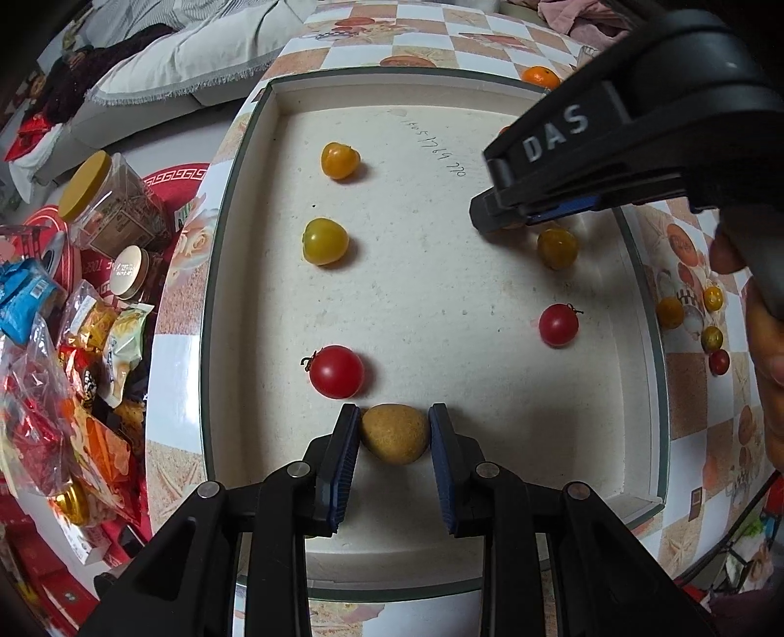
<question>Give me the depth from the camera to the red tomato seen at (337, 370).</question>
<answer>about 11.4 cm</answer>
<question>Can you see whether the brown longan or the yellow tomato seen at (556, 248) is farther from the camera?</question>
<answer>the yellow tomato</answer>
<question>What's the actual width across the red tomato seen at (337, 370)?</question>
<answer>about 2.2 cm</answer>
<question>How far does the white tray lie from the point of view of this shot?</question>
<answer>about 12.0 cm</answer>
